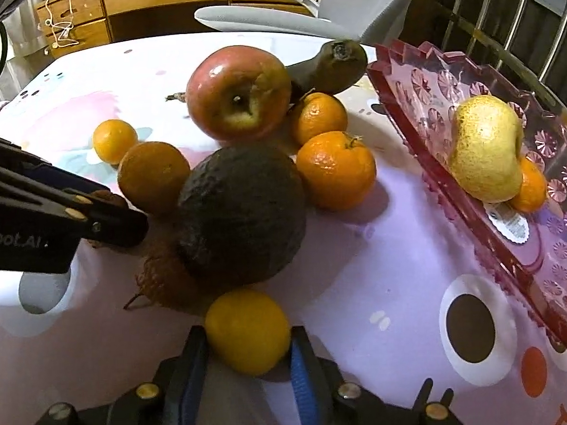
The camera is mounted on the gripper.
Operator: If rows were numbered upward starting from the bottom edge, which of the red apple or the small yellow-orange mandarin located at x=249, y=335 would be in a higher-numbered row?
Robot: The red apple
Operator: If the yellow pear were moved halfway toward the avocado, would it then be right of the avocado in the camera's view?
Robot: Yes
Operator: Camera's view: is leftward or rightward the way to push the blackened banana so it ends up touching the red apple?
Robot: Leftward
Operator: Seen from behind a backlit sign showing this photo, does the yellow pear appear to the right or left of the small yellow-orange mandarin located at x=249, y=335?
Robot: Left
